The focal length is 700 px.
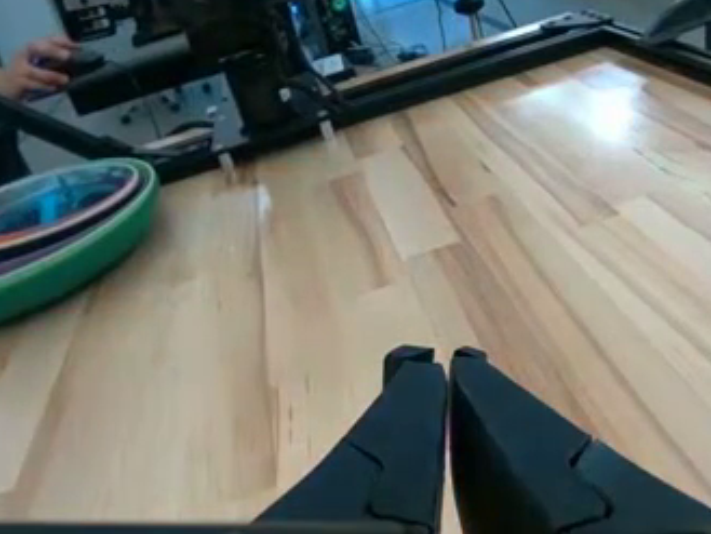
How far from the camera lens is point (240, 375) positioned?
15.72 inches

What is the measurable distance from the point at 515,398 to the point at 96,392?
0.39 m

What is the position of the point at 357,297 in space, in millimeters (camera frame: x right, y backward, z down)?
(2, -436, 19)

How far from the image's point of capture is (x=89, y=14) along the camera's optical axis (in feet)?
1.82

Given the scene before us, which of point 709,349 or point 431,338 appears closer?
point 709,349

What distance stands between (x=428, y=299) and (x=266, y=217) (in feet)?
0.72

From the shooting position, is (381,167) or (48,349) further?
(381,167)

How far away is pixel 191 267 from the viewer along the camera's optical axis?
54.2 cm

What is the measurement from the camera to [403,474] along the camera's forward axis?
0.07 meters

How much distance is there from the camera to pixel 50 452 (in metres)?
0.39

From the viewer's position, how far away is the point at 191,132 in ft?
2.87

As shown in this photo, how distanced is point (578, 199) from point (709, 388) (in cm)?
19.9

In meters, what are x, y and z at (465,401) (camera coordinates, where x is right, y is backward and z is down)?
(0.014, -0.088, 0.017)

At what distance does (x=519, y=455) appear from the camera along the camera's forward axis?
0.235 ft

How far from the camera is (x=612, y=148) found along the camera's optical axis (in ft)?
1.70

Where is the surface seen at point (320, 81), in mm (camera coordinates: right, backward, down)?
(-36, -744, -197)

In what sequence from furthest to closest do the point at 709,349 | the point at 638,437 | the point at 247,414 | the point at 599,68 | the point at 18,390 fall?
the point at 599,68 > the point at 18,390 > the point at 247,414 > the point at 709,349 > the point at 638,437

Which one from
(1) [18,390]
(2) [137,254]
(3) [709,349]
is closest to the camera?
(3) [709,349]

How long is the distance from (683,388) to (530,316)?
92 millimetres

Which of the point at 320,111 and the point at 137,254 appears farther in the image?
the point at 320,111

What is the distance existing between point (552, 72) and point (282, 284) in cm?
39.9

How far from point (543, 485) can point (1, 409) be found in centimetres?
44.7

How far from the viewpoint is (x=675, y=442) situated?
0.27m
